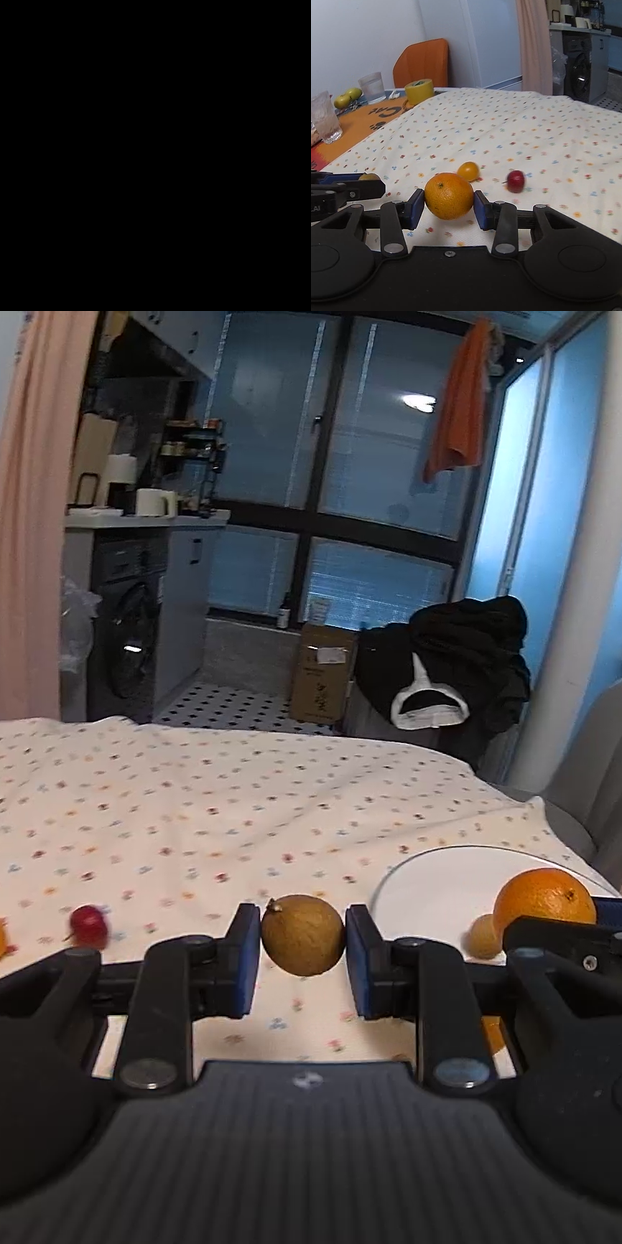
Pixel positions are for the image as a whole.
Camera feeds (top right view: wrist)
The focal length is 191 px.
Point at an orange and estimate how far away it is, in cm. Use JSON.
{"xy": [448, 195], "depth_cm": 13.0}
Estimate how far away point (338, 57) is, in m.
0.97
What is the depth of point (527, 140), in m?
0.28
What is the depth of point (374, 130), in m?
0.43
